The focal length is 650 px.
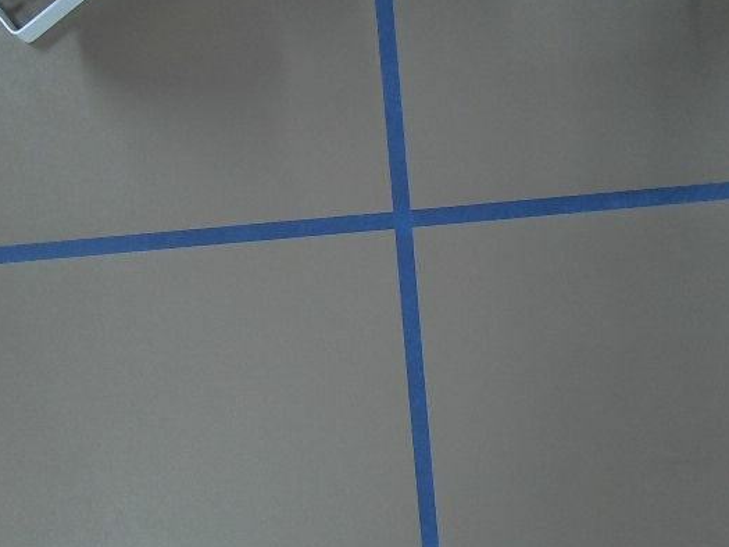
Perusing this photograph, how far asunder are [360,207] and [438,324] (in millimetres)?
80

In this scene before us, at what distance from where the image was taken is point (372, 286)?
37.1 cm

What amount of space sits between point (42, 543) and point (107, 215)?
0.653 ft

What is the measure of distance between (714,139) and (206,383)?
12.63 inches

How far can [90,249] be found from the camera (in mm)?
377

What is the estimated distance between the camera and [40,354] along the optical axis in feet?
1.241

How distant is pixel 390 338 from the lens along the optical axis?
14.60 inches

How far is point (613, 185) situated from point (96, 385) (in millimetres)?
319

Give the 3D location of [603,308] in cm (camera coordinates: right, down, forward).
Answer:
(13.6, 2.0, 36.6)

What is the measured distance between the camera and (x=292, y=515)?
37.4 centimetres

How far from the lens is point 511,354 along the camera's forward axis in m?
0.368

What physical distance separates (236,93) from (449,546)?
28.9cm

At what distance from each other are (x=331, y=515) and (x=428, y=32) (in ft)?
0.928

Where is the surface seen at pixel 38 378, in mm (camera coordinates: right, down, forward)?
(-192, 62, 379)

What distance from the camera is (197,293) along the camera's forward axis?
375 mm

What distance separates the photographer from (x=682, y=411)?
0.365 m

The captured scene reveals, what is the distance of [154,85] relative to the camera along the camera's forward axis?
1.229 feet

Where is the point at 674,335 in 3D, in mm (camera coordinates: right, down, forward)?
(176, 35, 365)
